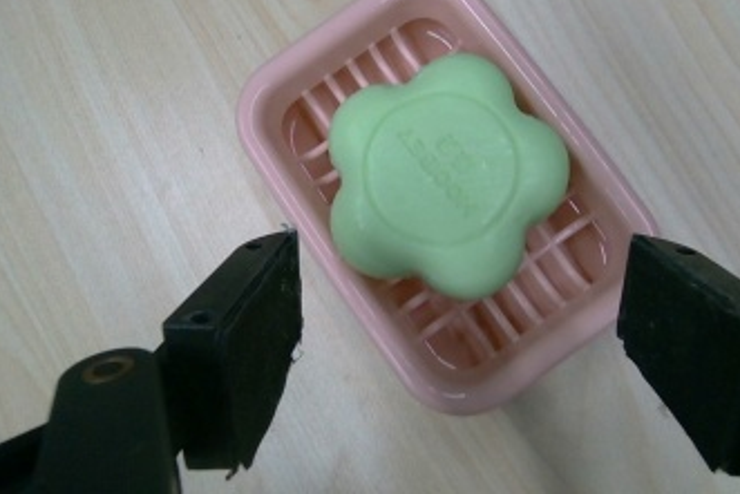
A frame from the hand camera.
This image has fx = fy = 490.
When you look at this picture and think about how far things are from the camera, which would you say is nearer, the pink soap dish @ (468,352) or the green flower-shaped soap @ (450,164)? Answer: The green flower-shaped soap.
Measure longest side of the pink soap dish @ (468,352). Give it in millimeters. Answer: Around 120 mm.
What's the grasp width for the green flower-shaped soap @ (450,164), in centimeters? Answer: Around 6.1 cm.
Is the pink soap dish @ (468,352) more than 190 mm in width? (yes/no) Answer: No.
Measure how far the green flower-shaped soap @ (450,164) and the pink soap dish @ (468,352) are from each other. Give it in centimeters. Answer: Around 6.2 cm.
